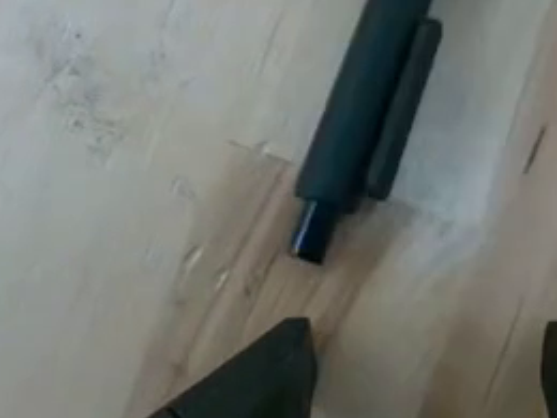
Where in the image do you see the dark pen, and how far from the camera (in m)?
(382, 76), 0.11 meters
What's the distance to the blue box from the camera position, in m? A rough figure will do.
not found
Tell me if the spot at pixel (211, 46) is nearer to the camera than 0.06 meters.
no
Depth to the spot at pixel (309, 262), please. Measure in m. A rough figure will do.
0.11
